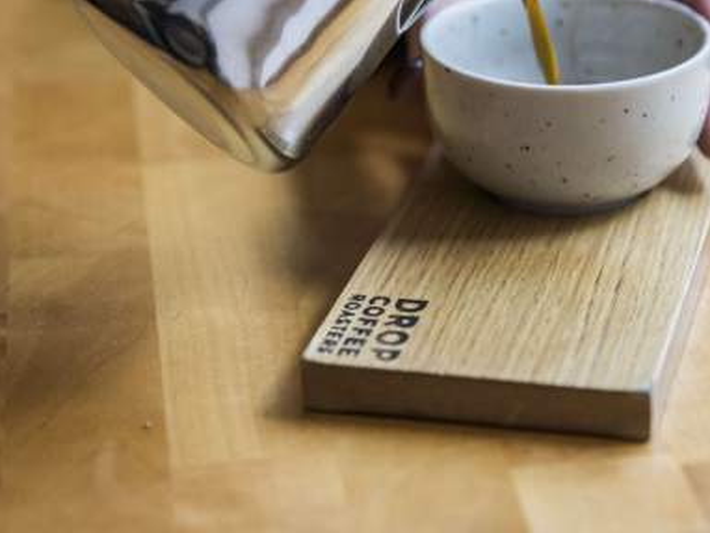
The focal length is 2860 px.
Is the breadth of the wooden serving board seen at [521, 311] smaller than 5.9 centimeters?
No.
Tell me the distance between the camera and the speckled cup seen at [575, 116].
About 82.8 centimeters.
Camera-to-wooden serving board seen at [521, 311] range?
About 80.1 centimeters.
